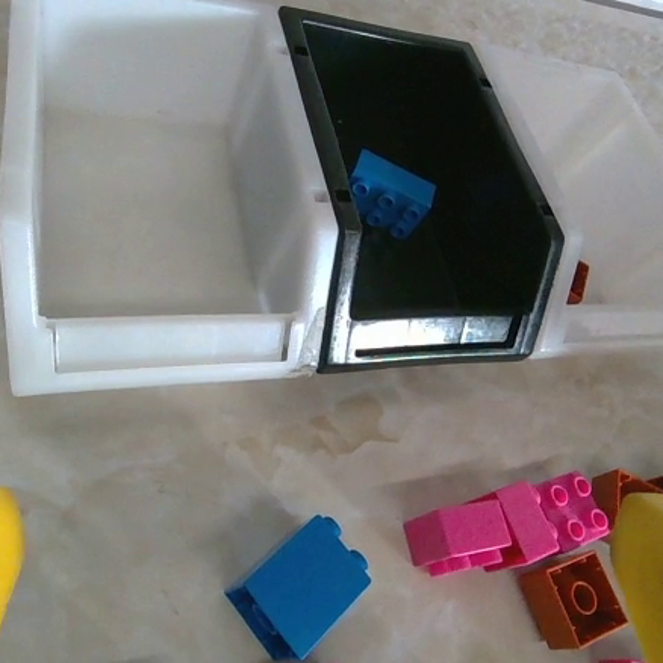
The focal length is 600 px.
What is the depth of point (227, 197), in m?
0.327
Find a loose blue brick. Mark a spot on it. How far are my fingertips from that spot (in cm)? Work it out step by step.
Where the fingertips would meet: pixel (317, 522), depth ≈ 9.4 cm
Loose blue brick: pixel (301, 585), depth ≈ 21.1 cm
Forward = object depth − fingertip depth = 21.1 − 9.4 = 11.7 cm
Right of the fingertips ≈ -0.5 cm
Down from the fingertips ≈ 6.6 cm
Straight-line distance = √(forward² + right² + down²) = √(11.7² + (-0.5)² + 6.6²) = 13.4 cm
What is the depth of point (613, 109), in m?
0.389
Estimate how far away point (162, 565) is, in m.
0.228
